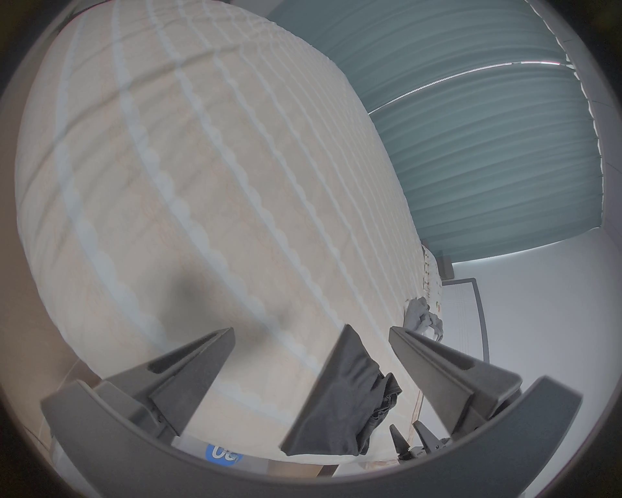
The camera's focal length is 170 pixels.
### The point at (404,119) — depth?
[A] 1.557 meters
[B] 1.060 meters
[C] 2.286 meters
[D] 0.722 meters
[B]

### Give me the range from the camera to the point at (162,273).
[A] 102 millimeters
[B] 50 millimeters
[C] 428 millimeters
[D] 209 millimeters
[A]

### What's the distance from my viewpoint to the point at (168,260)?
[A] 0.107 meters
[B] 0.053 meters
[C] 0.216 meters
[A]

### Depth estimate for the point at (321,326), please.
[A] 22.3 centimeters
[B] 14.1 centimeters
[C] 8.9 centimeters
[A]

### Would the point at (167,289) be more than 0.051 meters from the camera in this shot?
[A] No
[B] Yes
[B]

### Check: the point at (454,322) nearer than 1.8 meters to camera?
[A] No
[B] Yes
[B]

